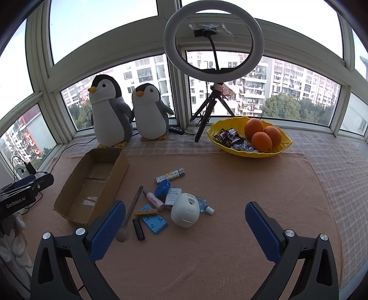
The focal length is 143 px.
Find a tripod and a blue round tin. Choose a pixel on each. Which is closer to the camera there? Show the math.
Tripod: at (212, 44), depth: about 28.2 cm
Blue round tin: at (162, 188), depth: about 33.3 cm
Compare the depths: 28.2 < 33.3
Closer to the camera: tripod
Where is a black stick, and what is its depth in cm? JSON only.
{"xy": [138, 229], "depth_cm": 27.6}
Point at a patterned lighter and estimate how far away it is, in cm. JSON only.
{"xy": [170, 175], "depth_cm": 38.6}
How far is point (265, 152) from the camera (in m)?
0.391
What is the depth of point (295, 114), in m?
0.530
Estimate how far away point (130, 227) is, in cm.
29.1
